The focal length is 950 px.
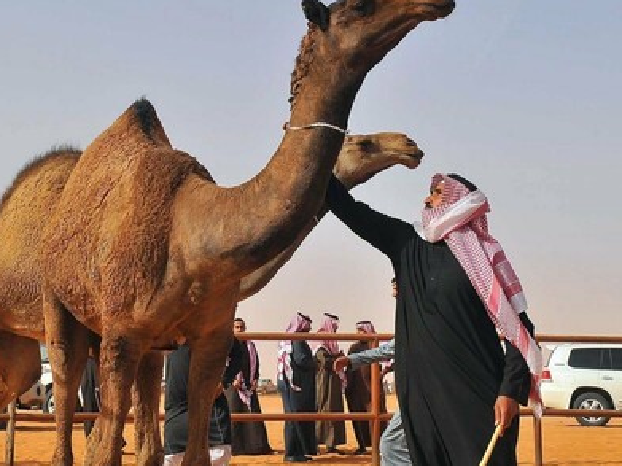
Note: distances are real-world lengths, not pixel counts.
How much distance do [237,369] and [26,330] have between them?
7.93ft

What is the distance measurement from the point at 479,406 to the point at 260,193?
4.74 feet

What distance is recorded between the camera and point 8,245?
6.99 metres

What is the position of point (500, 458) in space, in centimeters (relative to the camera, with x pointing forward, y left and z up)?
(404, -80, -95)

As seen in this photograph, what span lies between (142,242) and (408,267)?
147cm

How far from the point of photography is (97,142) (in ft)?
20.5

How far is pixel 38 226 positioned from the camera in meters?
6.86

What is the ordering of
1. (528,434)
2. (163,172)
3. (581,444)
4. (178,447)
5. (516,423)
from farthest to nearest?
(528,434)
(581,444)
(178,447)
(163,172)
(516,423)

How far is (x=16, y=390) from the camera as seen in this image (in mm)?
7700

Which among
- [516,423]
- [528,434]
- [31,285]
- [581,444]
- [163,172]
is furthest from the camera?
[528,434]

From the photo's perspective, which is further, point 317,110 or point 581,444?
point 581,444

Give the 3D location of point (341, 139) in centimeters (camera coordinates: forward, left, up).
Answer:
(452, -14, 44)

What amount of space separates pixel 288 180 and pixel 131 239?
1095 millimetres

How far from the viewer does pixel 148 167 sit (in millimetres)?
5539

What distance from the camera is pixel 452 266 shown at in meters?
4.36

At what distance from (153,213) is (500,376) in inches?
81.6

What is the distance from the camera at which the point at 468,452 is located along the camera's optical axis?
4121 mm

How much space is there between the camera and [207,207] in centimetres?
496

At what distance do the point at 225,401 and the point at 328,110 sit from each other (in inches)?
179

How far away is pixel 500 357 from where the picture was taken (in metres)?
4.29

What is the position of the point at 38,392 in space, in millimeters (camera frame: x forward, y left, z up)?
(18074, 5237, -3063)

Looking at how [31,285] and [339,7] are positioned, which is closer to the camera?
[339,7]

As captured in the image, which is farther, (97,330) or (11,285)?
(11,285)
